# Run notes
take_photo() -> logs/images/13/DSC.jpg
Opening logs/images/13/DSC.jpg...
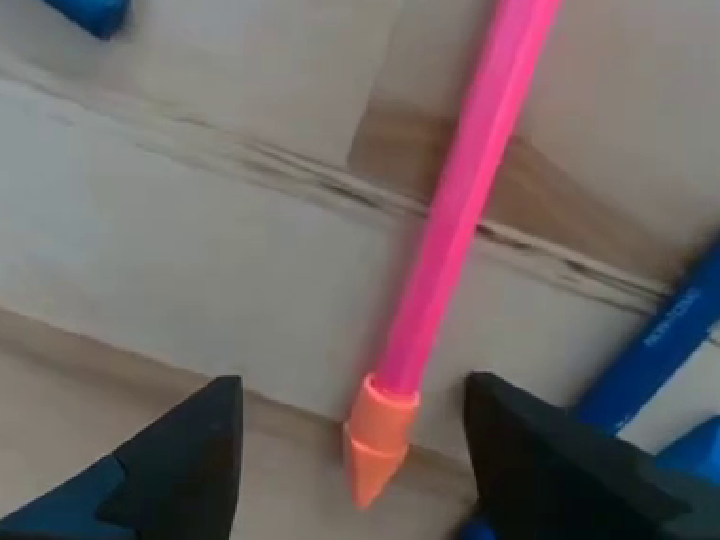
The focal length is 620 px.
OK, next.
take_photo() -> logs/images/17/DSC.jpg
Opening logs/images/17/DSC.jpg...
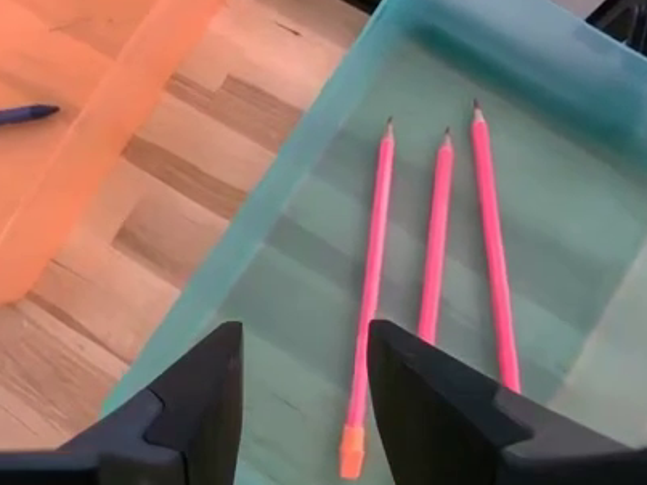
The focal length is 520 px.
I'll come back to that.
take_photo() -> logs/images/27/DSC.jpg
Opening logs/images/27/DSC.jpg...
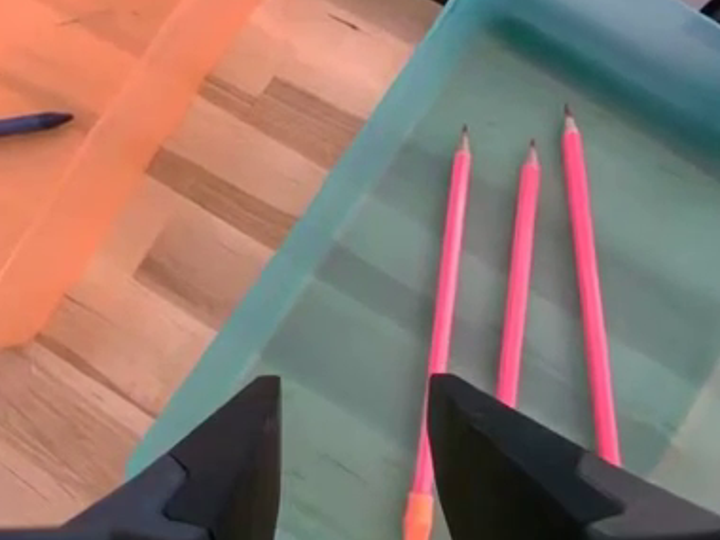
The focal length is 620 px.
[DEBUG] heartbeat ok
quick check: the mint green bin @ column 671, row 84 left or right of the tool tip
right
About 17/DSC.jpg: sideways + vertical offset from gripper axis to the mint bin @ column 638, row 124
17.3 cm to the right, 2.6 cm up
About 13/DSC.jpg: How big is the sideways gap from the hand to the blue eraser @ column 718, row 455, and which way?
5.8 cm to the right
